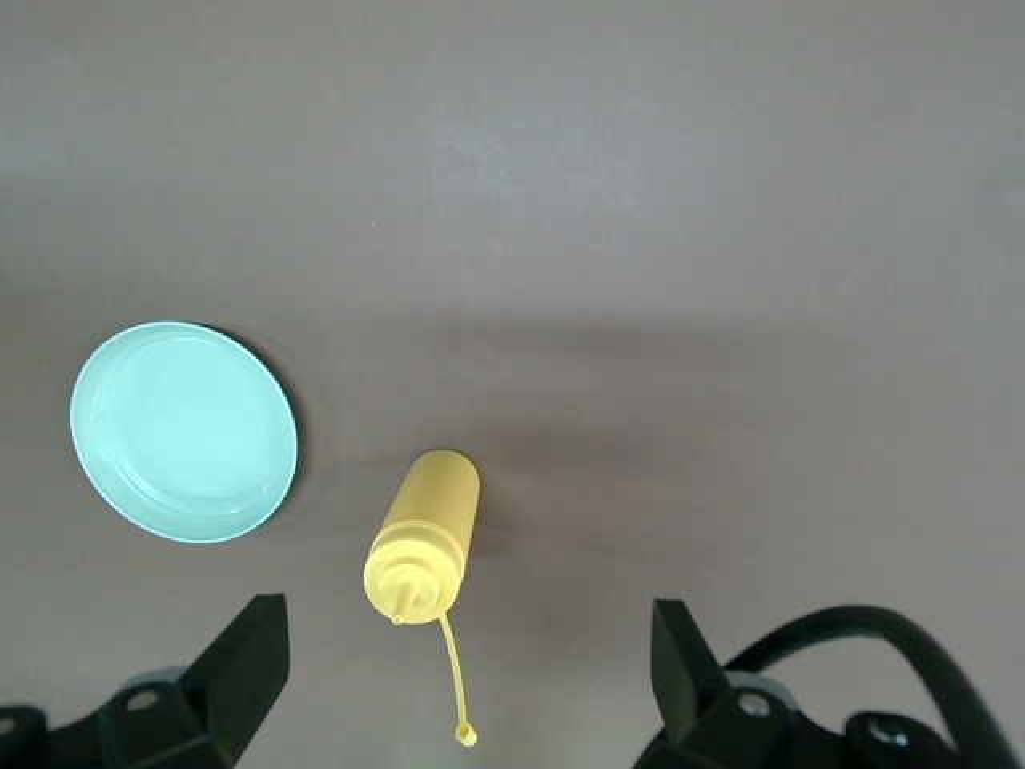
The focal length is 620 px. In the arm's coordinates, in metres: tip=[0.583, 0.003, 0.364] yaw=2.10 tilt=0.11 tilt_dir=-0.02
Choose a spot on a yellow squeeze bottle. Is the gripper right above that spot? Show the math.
Yellow squeeze bottle: at (426, 537)
Where the gripper would land: (524, 366)
Offset right in the image ≈ -0.058 m
Offset up in the image ≈ -0.083 m
Image right, in the arm's axes = (cos(yaw), sin(yaw)) = (cos(2.10), sin(2.10)) = (-0.505, 0.863)
Image up, in the arm's axes = (-sin(yaw), cos(yaw)) = (-0.863, -0.505)
Move = offset right × image right + offset up × image up = -0.058 × (-0.505, 0.863) + (-0.083) × (-0.863, -0.505) = (0.101, -0.008) m
Target = tip + move = (0.583, 0.003) + (0.101, -0.008) = (0.684, -0.005) m
Length of the move = √(0.101² + (-0.008)²) = 0.101 m
Lined up (within 0.02 m)? 0.101 ≥ 0.02, so no
